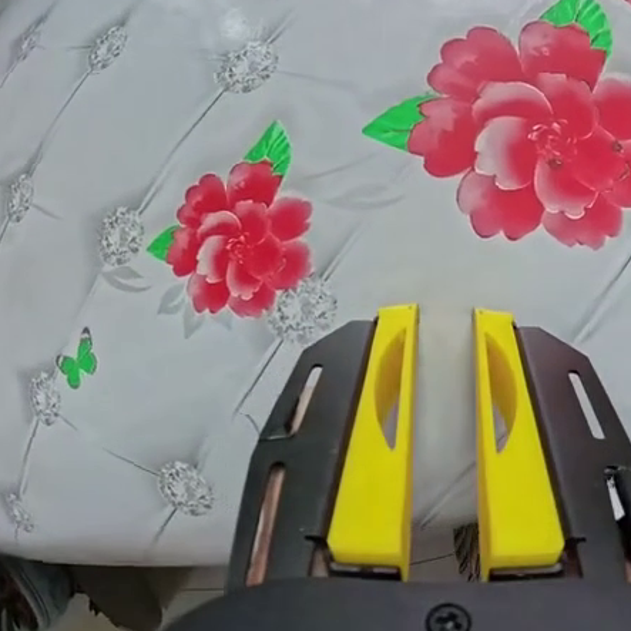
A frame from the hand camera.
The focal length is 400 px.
> From where the camera is, is point 543,567 the more distant one compared to point 254,87? (yes/no)
no
> what is distance of point 241,36 to the camera
(in m) Answer in a sentence.
Point 241,36 sits about 0.198 m away.
> Work out which of point 251,126 and point 134,540 is closer to the camera. Answer in a sentence.
Point 251,126 sits closer.
> Point 164,147 — depth, in m? Answer in a sentence.
It's about 0.212 m away.
> Report the point-to-point distance between point 241,36 and point 254,87. (in m) Tell me briefly.
Around 0.038 m.
> How far off is point 116,348 from whoever took this picture, in m? Answer in a sentence.
It's 0.213 m away.
